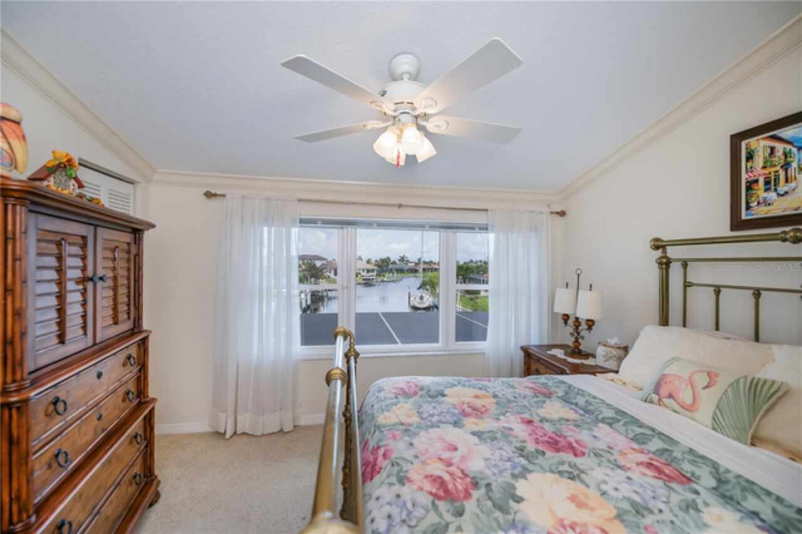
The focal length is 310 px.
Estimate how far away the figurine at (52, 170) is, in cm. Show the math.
Edge pixels: (29, 175), (83, 195)
Actual span ≈ 23.2 cm
Span in pixels = √((83 - 29)² + (195 - 175)²) = 58 px
Depth = focal length · actual span / span in pixels = 310 · 23.2 / 58 = 124.0 cm
